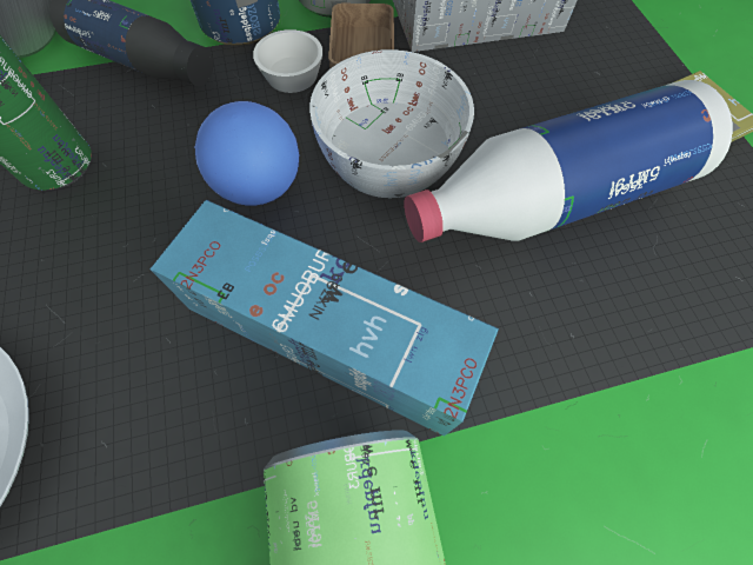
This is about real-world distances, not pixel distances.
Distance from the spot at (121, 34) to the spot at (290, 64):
0.128 meters
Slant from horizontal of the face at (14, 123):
90°
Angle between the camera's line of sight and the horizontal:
64°
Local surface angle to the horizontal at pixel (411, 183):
78°
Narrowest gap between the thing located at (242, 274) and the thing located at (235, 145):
0.022 meters
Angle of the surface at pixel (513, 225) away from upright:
8°
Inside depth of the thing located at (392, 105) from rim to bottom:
0.038 meters
